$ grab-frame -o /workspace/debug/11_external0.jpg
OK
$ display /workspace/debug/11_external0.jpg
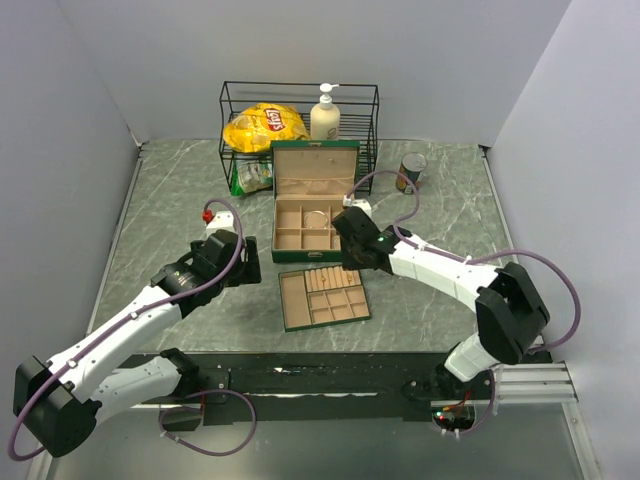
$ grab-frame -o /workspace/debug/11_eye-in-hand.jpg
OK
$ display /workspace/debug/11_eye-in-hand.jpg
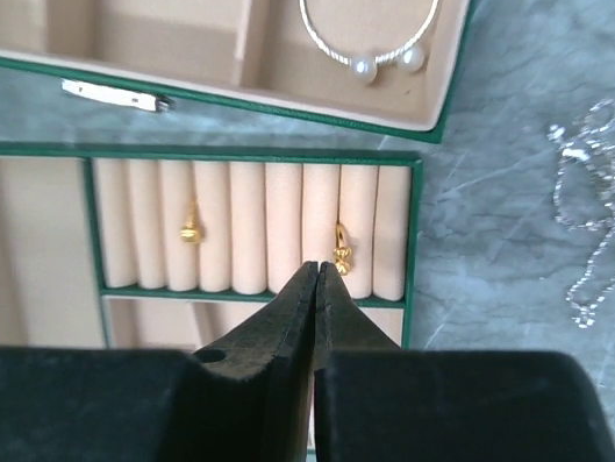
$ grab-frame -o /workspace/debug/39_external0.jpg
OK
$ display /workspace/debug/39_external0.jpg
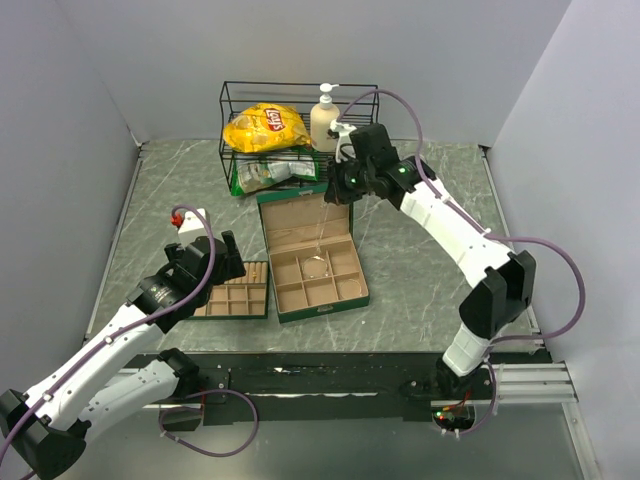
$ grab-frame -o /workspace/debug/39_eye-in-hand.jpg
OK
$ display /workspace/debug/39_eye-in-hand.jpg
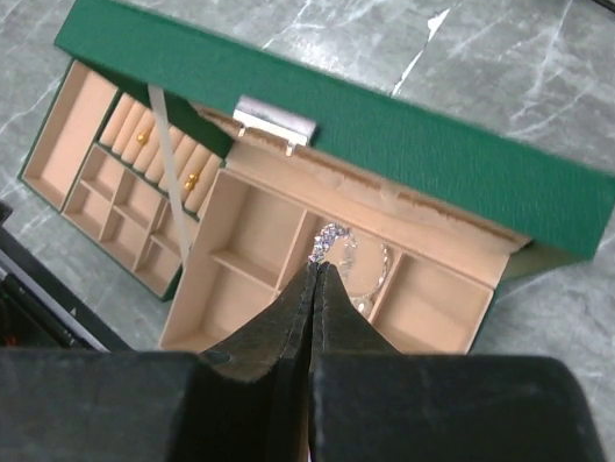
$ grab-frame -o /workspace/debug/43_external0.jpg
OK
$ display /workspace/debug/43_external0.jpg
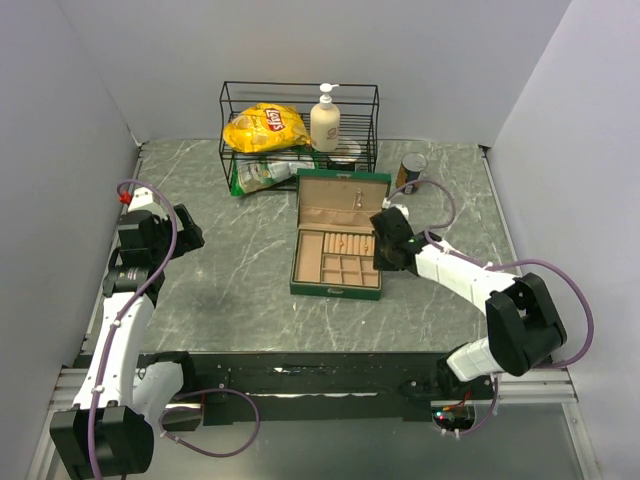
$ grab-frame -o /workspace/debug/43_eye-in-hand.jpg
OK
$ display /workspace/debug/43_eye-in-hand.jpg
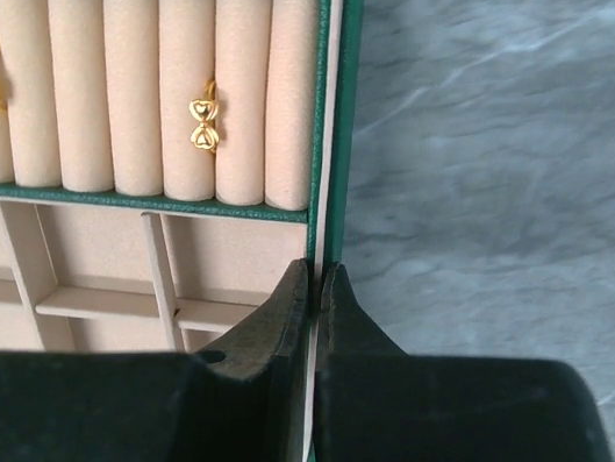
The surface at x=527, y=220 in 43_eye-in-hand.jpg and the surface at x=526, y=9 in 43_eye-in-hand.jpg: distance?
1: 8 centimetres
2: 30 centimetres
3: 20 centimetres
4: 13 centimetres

1

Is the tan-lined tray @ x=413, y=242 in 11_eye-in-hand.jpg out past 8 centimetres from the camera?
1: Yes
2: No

1

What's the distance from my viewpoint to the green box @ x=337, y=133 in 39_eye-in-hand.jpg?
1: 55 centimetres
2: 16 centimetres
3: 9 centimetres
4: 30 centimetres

2

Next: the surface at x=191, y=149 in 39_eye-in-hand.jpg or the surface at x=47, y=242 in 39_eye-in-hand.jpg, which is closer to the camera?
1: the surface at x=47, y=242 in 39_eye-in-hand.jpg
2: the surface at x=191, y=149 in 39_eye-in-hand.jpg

2

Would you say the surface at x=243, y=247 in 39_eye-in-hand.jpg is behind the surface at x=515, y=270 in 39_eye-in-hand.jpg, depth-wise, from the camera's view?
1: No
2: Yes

2

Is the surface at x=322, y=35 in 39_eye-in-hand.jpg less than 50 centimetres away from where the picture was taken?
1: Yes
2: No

1

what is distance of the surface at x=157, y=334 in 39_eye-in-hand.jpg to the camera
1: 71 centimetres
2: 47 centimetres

2

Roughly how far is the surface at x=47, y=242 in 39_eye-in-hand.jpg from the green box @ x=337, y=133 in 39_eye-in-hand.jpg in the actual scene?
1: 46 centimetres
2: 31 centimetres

1

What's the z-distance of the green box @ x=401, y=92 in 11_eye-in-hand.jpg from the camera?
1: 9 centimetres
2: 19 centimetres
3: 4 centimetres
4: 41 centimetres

2

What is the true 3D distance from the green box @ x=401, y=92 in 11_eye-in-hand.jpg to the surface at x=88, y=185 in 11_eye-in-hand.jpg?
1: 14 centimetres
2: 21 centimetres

1

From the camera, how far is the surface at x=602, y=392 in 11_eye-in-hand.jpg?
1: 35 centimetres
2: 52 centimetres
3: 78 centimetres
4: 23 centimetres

4

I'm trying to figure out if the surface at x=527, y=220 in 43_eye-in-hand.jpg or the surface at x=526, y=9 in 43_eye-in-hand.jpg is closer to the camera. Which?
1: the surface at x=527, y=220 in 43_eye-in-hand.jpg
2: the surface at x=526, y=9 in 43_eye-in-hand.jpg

2

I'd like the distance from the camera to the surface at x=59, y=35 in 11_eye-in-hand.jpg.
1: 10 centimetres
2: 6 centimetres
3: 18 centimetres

3

